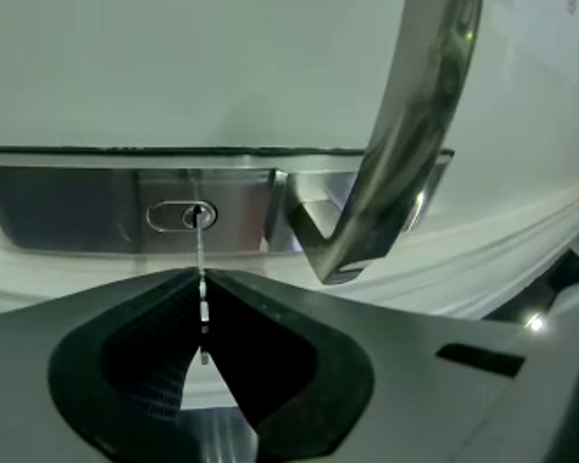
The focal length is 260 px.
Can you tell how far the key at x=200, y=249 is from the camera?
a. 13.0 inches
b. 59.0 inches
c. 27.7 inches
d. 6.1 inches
d
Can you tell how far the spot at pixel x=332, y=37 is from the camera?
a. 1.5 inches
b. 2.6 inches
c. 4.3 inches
c
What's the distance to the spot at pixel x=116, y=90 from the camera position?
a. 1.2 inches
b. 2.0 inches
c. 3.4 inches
c
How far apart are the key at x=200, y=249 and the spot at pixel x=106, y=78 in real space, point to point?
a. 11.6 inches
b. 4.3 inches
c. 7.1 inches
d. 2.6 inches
b
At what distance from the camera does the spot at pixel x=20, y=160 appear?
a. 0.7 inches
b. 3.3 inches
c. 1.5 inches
b
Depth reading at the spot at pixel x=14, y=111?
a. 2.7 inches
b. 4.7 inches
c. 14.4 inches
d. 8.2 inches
a
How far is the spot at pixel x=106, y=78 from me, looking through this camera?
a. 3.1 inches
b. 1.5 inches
a
